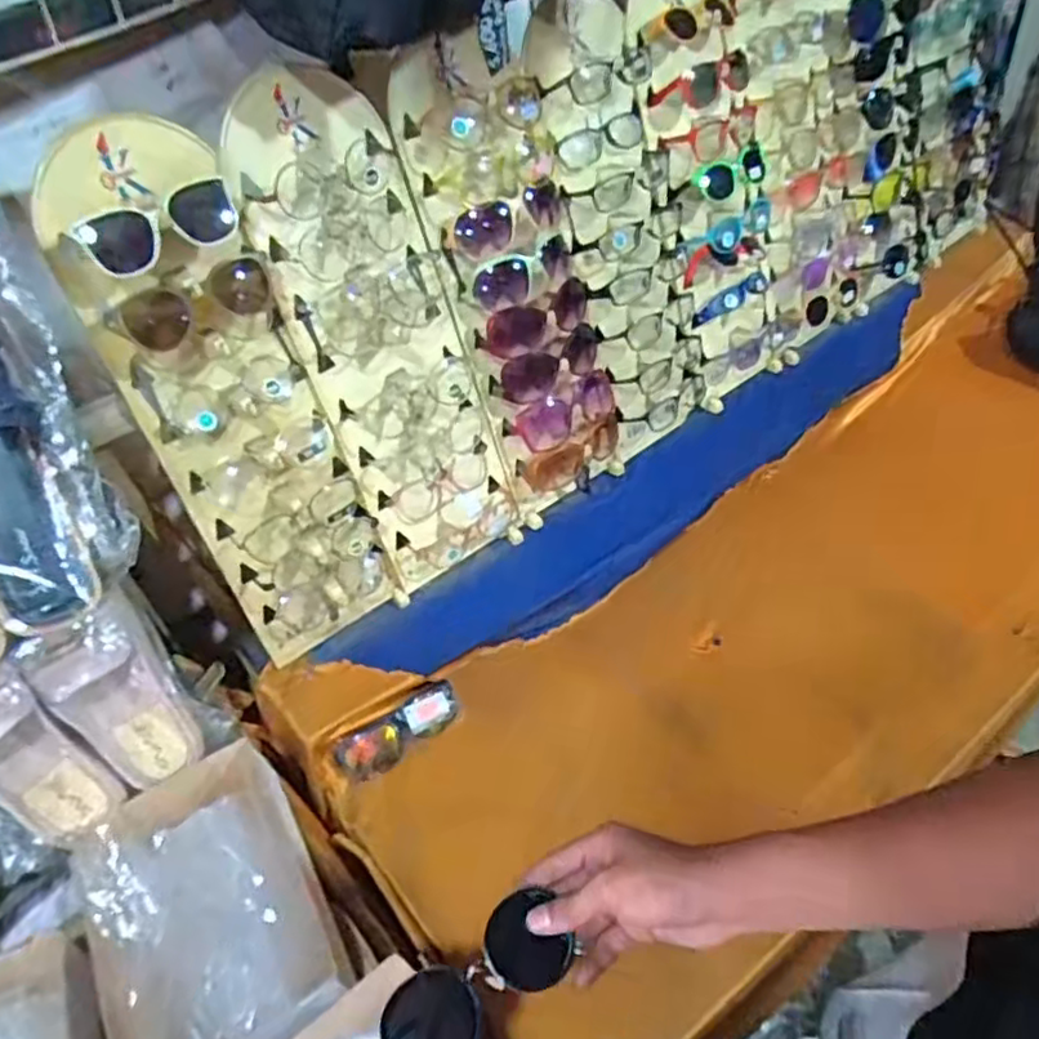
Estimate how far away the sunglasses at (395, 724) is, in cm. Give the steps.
Edge pixels: (339, 768), (455, 695)
Real size ~ 14.8 cm
Apparent size = sqrt((455 - 339)**2 + (768 - 695)**2) = 137 px
Focal length ~ 770 px
Depth = focal length * real size / apparent size = 770 * 14.8 / 137 = 83.2 cm
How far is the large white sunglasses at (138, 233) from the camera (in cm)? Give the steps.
Edge pixels: (88, 254), (232, 206)
Real size ~ 12.5 cm
Apparent size = sqrt((232 - 88)**2 + (254 - 206)**2) = 152 px
Depth = focal length * real size / apparent size = 770 * 12.5 / 152 = 63.3 cm
